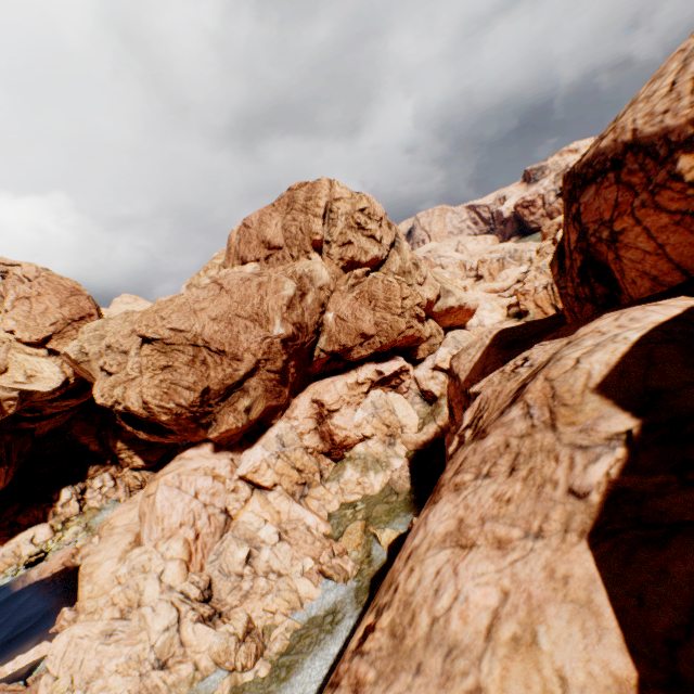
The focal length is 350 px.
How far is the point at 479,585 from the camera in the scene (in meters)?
5.25

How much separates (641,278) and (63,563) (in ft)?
203

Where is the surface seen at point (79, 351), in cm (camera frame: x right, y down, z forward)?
(-3023, 55, 3925)

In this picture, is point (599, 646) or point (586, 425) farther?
point (586, 425)

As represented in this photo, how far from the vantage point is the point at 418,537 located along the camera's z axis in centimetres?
723

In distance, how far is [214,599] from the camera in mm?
26484

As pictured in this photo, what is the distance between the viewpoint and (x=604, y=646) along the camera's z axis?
12.1 ft

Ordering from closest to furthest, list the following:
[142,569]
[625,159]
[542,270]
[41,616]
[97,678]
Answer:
1. [625,159]
2. [97,678]
3. [142,569]
4. [41,616]
5. [542,270]

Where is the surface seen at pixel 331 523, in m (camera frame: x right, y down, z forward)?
(-1.52, 17.06, 33.59)

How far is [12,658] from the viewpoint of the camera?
96.1ft

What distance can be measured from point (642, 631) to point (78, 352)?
160 feet

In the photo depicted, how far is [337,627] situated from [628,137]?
90.5 feet

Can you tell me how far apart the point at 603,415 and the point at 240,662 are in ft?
81.1

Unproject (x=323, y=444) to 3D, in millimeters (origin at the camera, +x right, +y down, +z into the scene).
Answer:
(-2555, 10637, 38031)

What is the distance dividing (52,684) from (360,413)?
29.4 meters

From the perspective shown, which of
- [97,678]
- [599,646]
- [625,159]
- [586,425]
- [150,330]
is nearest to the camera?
[599,646]

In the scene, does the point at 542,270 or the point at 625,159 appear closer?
the point at 625,159

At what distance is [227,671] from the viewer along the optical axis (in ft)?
69.5

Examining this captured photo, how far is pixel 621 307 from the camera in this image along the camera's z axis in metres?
10.7

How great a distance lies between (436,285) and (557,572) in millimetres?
42835

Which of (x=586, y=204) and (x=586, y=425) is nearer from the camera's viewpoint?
(x=586, y=425)

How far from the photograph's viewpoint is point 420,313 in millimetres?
42906

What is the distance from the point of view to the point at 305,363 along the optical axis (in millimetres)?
40219
